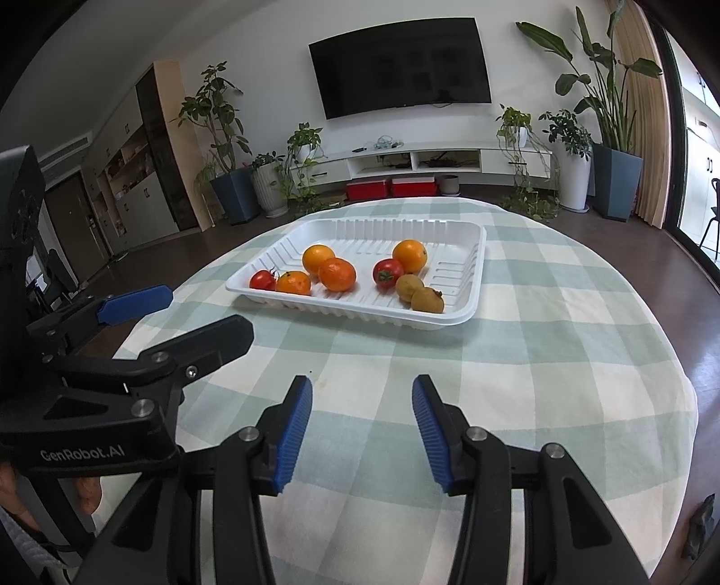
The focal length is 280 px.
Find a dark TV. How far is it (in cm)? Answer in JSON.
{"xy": [361, 80], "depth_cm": 162.0}
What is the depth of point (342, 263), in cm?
28.6
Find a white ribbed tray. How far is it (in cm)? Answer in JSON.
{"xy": [456, 244], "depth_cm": 33.6}
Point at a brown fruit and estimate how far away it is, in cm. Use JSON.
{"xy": [428, 301], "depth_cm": 22.5}
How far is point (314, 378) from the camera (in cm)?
20.8
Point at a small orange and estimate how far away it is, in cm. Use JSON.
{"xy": [336, 273], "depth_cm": 27.9}
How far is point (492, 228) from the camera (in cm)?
36.3
